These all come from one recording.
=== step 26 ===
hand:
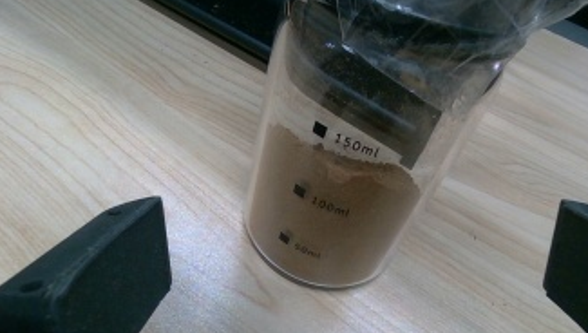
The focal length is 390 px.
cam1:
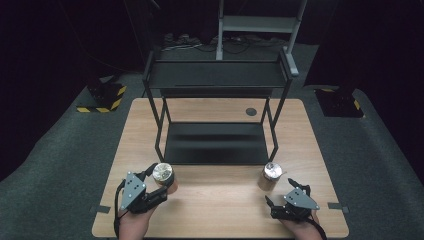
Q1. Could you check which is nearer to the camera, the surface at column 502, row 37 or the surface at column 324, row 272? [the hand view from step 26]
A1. the surface at column 502, row 37

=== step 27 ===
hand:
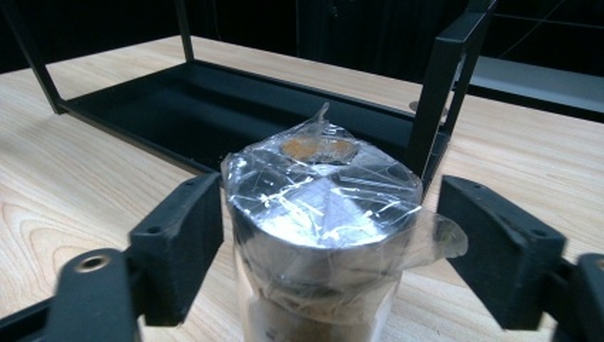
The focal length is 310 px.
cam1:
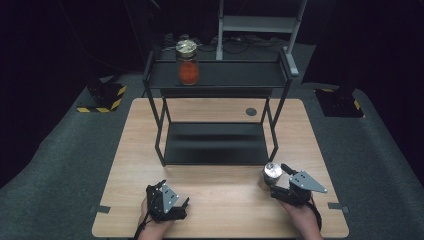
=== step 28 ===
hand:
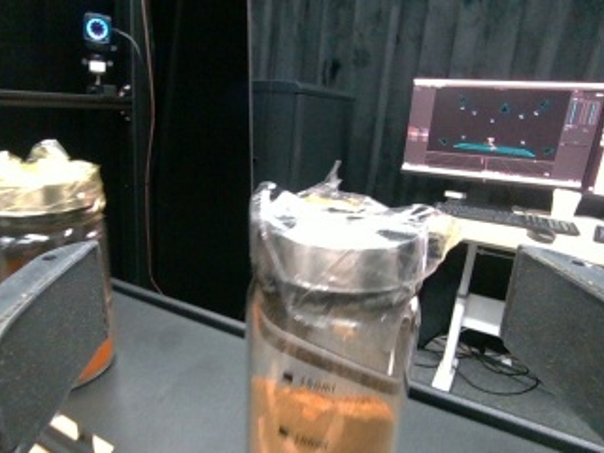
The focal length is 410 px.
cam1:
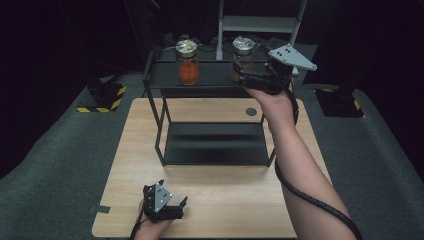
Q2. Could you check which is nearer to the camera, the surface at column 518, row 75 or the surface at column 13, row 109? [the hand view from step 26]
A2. the surface at column 13, row 109

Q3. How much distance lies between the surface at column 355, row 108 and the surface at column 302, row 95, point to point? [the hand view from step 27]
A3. 5.1 cm

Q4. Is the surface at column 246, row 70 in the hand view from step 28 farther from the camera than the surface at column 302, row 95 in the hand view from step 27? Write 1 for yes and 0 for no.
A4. 1

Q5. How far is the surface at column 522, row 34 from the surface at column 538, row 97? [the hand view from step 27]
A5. 21.7 cm

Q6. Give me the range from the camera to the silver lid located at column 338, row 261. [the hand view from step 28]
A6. 11.2 cm

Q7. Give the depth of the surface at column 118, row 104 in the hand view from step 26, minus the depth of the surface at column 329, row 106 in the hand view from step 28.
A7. -171.3 cm

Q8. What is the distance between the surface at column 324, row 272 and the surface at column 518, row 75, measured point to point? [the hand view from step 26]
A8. 21.6 cm

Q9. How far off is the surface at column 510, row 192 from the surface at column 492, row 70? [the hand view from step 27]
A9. 113.1 cm

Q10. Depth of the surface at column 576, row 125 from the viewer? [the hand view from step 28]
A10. 158.6 cm

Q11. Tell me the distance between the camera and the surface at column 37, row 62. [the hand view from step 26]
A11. 16.0 cm

